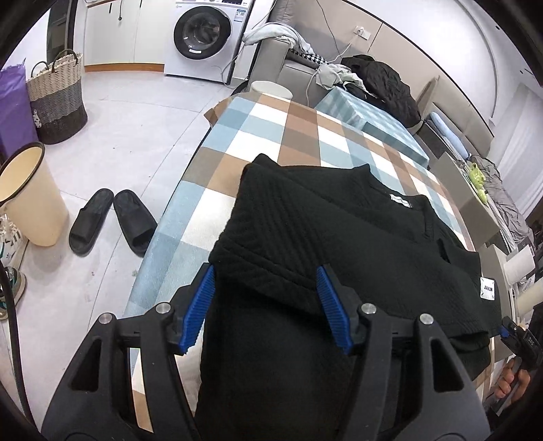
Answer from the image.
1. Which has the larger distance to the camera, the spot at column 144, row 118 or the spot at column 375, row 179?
spot at column 144, row 118
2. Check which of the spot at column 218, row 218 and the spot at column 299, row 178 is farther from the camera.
spot at column 299, row 178
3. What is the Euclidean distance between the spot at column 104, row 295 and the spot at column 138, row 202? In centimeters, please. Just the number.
37.8
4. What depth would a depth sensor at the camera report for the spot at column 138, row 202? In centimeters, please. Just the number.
69.1
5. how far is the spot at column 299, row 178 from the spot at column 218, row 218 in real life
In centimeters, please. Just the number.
11.3
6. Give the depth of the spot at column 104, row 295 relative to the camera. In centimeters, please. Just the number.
48.1
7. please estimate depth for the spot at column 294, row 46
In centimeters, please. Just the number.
129.2
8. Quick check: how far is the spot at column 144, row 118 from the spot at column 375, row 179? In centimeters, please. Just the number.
134.4
